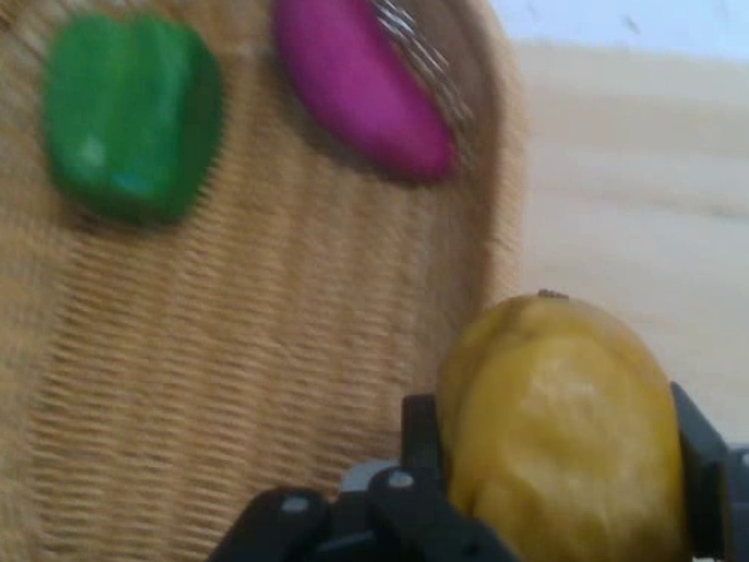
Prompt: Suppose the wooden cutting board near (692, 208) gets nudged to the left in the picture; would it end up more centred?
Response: yes

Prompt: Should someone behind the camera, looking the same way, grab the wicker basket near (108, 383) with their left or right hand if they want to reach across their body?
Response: right

